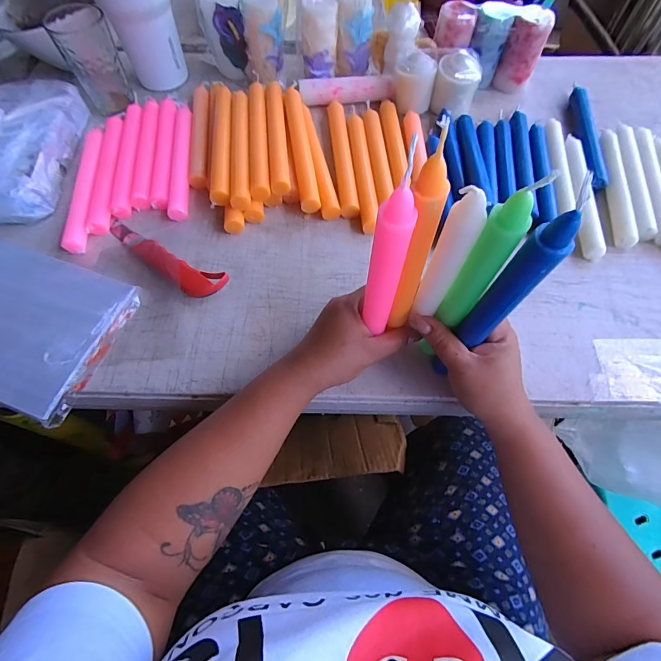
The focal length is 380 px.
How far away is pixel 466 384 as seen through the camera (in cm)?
31.1

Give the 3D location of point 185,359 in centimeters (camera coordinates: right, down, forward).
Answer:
(-14.5, 2.9, 38.7)

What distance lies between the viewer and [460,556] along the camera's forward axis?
416 mm

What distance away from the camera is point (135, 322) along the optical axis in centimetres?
40.9

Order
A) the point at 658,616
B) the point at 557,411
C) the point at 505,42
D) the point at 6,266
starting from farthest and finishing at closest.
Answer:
the point at 505,42 → the point at 6,266 → the point at 557,411 → the point at 658,616

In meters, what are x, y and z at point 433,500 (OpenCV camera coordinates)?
(0.128, 0.211, 0.477)

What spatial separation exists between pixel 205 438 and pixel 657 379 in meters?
0.43

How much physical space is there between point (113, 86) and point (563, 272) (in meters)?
0.64

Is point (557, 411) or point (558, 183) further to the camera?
point (558, 183)

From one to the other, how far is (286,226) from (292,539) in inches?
15.11

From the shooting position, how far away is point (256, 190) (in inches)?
17.53

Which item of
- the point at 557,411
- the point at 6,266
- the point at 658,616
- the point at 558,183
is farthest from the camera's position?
the point at 558,183

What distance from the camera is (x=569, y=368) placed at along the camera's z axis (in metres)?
0.38

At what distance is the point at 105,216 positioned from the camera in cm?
46.2

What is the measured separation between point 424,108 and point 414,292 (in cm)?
37.7

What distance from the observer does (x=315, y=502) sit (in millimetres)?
1006

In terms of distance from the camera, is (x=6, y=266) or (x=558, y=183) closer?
(x=6, y=266)

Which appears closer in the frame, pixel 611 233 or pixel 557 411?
pixel 557 411

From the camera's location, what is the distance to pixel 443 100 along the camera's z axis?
0.55m

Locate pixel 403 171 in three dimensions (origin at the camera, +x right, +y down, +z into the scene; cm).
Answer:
(9.5, -20.6, 49.5)

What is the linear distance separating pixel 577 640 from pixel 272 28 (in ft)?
2.40

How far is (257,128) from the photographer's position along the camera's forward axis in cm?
49.8

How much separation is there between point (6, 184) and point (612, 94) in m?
0.83
